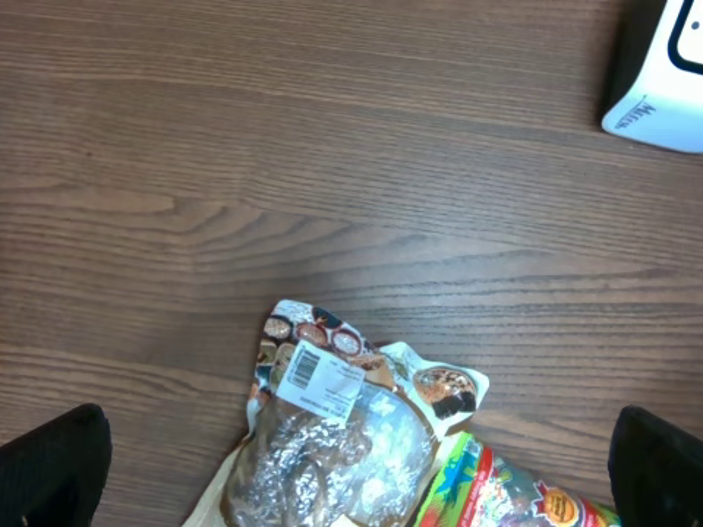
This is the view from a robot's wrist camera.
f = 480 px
Say the depth of the spot at <280, 46>. Use centimeters. No need to be exact. Don't use digits.
Thirty-six centimetres.

I'd like to know the distance between the spot at <674, 128> and the spot at <280, 46>. Use centimeters. No need to be exact. Don't use digits.
Twenty-nine centimetres.

How far back from the lens is the spot at <437, 485>? Use centimeters. No need to be exact. Don't use digits.
Thirty-two centimetres.

How far back from the lens is the spot at <419, 438>? Use centimeters. No need to be exact. Don't use digits.
Thirty-one centimetres.

camera to the spot at <347, 226> distance pls
Use centimeters. No need to be exact. Don't use digits.
Thirty-five centimetres.

Tell me how far into the scene the spot at <344, 286> sits, measured from the camera. Use centimeters. No need to be exact. Don't use digits.
Thirty-five centimetres.

Estimate depth: the spot at <462, 273>. Use centimeters. No need to be exact. Don't use digits.
Thirty-five centimetres.

From the camera, how far is the spot at <674, 128>? Use centimeters. No need to be exact. Don't use digits.
Thirty-three centimetres.

